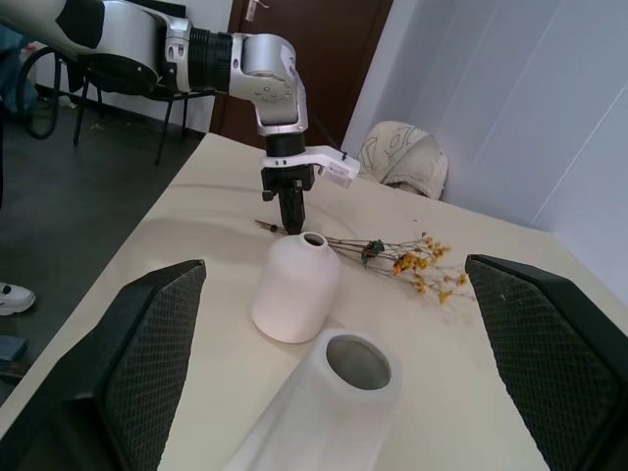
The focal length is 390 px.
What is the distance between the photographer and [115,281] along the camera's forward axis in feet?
1.167

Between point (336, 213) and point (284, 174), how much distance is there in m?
0.200

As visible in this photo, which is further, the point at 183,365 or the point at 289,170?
the point at 289,170

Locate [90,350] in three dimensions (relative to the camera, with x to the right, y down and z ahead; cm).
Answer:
(-3.4, 1.8, 6.1)

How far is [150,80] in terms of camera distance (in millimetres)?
358

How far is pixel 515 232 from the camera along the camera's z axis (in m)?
0.860

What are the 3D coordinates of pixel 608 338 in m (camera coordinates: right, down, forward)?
(0.049, 0.017, 0.063)

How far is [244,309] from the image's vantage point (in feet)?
1.283

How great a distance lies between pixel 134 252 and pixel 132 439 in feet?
1.214

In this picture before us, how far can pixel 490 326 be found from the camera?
0.093 metres

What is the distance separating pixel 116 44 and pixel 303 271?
24.7cm

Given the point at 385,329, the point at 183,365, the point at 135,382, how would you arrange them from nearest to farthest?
the point at 135,382 < the point at 183,365 < the point at 385,329

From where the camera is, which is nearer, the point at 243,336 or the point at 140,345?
the point at 140,345

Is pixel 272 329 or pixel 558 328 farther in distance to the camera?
pixel 272 329

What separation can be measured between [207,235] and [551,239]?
32.10 inches

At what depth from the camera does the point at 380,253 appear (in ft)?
1.831

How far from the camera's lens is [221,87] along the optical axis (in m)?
0.389

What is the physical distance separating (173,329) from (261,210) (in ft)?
1.612

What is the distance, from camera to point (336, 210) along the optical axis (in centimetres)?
65.4

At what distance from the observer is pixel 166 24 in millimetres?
361

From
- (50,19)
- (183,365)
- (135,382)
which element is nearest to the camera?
(135,382)

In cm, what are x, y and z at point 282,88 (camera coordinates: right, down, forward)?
(-2.6, -14.5, 38.7)
